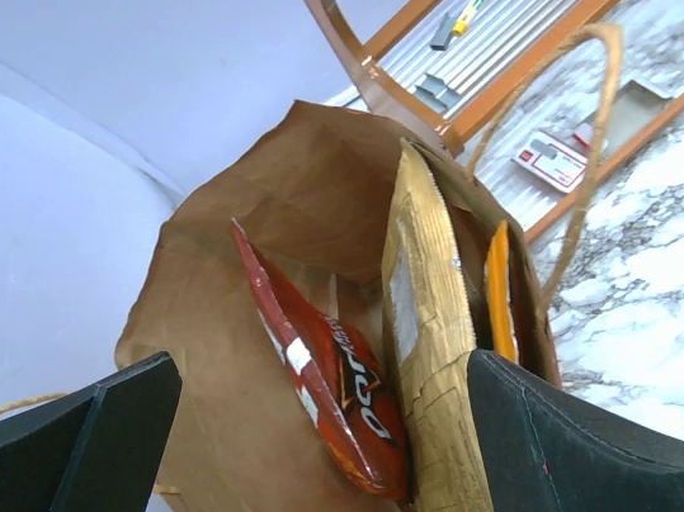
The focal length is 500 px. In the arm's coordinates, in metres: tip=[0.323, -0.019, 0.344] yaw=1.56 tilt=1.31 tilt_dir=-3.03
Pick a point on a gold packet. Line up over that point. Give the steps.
Gold packet: at (437, 370)
Spot straight below the gripper: (427, 420)
Gap right in the image ≈ 0.012 m
Gap up in the image ≈ 0.019 m
Image right, in the arm's axes = (cos(yaw), sin(yaw)) = (cos(1.56), sin(1.56)) = (0.011, 1.000)
Image up, in the arm's axes = (-sin(yaw), cos(yaw)) = (-1.000, 0.011)
Move = gap right × image right + gap up × image up = 0.012 × (0.011, 1.000) + 0.019 × (-1.000, 0.011) = (-0.019, 0.012) m
Goal = tip + move = (0.323, -0.019) + (-0.019, 0.012) = (0.304, -0.007) m
Length of the move = √((-0.019)² + 0.012²) = 0.022 m
Lined up before moving (within 0.02 m)? 0.022 ≥ 0.02, so no
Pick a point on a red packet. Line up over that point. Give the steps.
Red packet: at (322, 370)
Spot straight below the gripper: (427, 420)
Gap right in the image ≈ -0.050 m
Gap up in the image ≈ 0.028 m
Image right, in the arm's axes = (cos(yaw), sin(yaw)) = (cos(1.56), sin(1.56)) = (0.011, 1.000)
Image up, in the arm's axes = (-sin(yaw), cos(yaw)) = (-1.000, 0.011)
Move = gap right × image right + gap up × image up = -0.050 × (0.011, 1.000) + 0.028 × (-1.000, 0.011) = (-0.029, -0.050) m
Goal = tip + move = (0.323, -0.019) + (-0.029, -0.050) = (0.294, -0.069) m
Length of the move = √((-0.029)² + (-0.050)²) = 0.058 m
Lined up before moving (within 0.02 m)? 0.058 ≥ 0.02, so no
